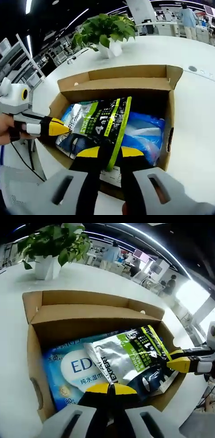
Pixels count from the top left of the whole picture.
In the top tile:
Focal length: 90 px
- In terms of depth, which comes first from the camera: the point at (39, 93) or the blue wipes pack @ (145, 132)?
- The blue wipes pack @ (145, 132).
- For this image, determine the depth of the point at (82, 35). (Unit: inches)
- 15.8 inches.
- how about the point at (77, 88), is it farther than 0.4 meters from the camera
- No.
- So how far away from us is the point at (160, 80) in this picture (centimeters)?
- 19.1 centimeters.
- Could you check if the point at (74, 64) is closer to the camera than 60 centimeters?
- No.
